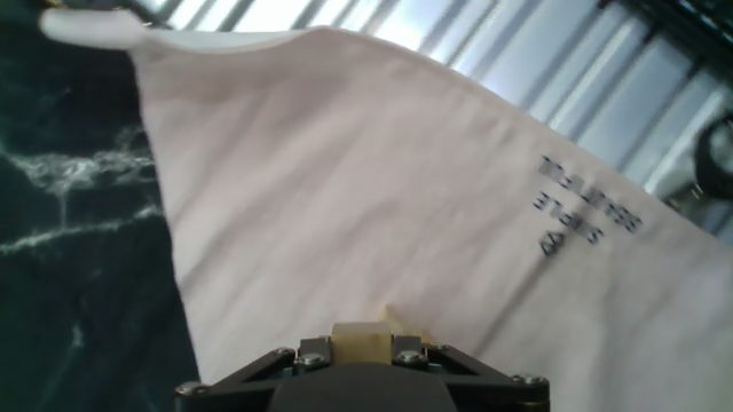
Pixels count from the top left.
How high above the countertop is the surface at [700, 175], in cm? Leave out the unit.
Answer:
3.7
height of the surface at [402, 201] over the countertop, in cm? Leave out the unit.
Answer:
0.0
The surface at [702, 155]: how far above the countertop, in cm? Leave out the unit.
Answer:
4.0
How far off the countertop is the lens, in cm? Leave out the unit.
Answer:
35.8
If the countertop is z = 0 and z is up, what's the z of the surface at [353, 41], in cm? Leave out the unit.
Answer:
2.3
